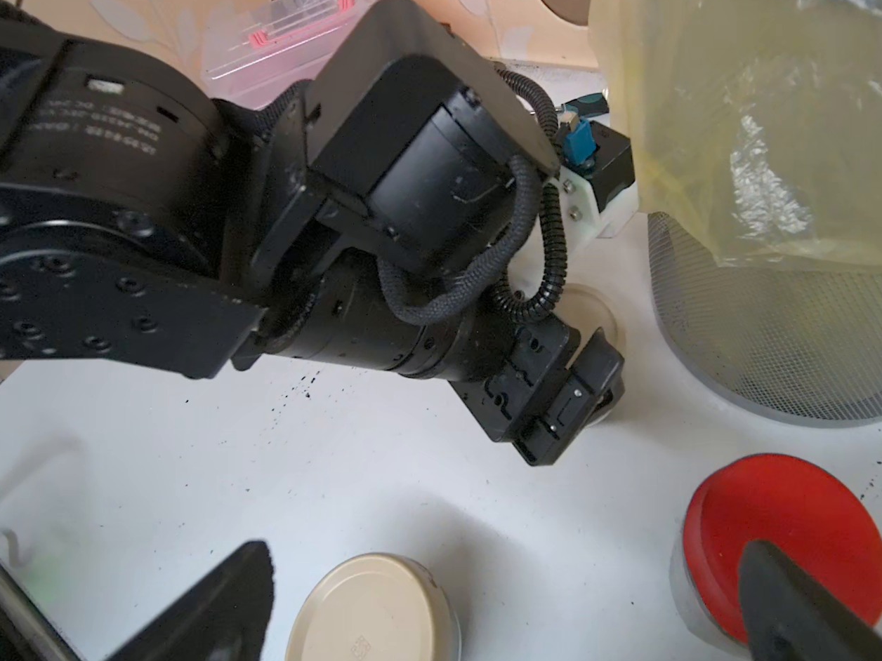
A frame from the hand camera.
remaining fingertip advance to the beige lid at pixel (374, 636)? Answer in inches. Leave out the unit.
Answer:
3.4
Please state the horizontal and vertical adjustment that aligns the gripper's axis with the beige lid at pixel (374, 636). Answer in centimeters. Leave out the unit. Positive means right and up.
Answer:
[-6.8, -17.0]
